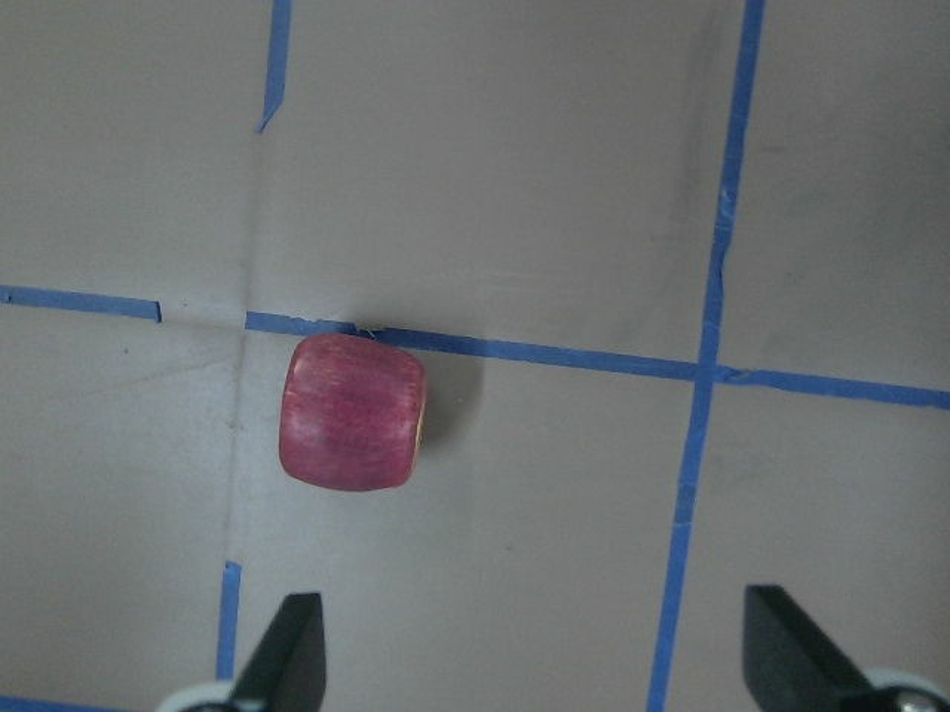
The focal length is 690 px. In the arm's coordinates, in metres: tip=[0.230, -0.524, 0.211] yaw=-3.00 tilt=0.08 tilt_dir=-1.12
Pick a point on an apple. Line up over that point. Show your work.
Apple: pixel (354, 411)
Spot straight below the gripper: (511, 447)
Error right in the image ≈ -0.072 m
Error up in the image ≈ 0.028 m
Image right, in the arm's axes = (cos(yaw), sin(yaw)) = (cos(-3.00), sin(-3.00)) = (-0.990, -0.141)
Image up, in the arm's axes = (-sin(yaw), cos(yaw)) = (0.141, -0.990)
Move = error right × image right + error up × image up = -0.072 × (-0.990, -0.141) + 0.028 × (0.141, -0.990) = (0.075, -0.018) m
Goal = tip + move = (0.230, -0.524) + (0.075, -0.018) = (0.305, -0.542) m
Length of the move = √(0.075² + (-0.018)²) = 0.077 m
Lined up already (within 0.02 m)? 0.077 ≥ 0.02, so no
